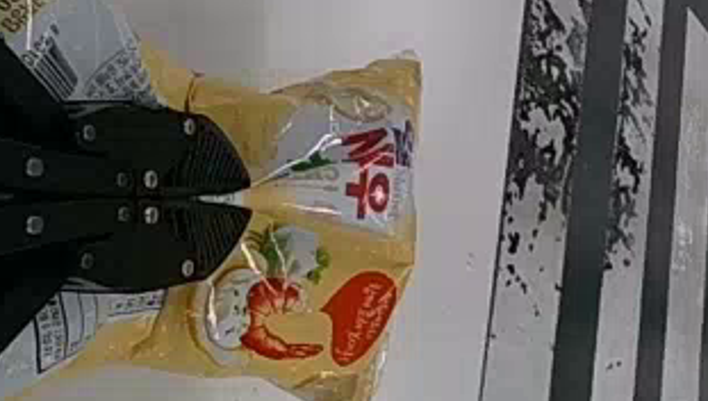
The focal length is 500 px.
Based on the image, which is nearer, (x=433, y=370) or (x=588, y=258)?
(x=433, y=370)

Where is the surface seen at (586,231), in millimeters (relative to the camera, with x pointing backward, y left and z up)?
(-1947, -955, -127)

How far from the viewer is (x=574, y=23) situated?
1917mm

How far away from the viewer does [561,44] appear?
6.081 feet

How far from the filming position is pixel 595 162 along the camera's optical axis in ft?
6.578

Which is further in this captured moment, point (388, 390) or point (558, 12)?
point (558, 12)

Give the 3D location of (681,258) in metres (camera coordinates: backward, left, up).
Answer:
(-2.544, -1.803, -0.321)

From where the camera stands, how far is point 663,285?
2403mm

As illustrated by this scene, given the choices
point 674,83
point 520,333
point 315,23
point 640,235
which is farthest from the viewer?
point 674,83

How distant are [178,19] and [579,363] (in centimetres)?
205.6

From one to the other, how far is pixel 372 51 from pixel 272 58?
8.2cm

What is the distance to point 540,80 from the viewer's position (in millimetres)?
1767

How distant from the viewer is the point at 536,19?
5.766ft

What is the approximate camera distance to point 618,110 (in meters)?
2.132

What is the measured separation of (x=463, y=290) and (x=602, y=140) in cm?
193.3

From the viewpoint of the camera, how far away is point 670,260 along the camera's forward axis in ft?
8.071

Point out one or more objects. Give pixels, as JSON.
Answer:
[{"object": "yellow plastic snack bag", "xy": [306, 238]}]

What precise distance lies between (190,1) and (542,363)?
1.814m
